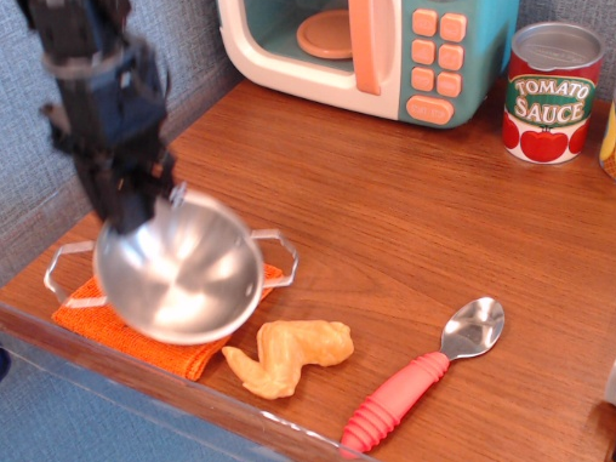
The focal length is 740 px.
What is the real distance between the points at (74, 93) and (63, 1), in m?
0.049
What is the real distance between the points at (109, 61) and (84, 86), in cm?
1.9
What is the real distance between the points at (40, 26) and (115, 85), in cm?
4.3
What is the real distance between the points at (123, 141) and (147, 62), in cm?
4.4
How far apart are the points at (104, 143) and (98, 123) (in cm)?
1.2
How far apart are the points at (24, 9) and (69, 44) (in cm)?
2.5
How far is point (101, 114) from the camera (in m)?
0.379
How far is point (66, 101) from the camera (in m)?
0.386
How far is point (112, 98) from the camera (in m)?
0.381
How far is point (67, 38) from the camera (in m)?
0.355
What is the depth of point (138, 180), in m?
0.403
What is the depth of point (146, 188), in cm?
40.3
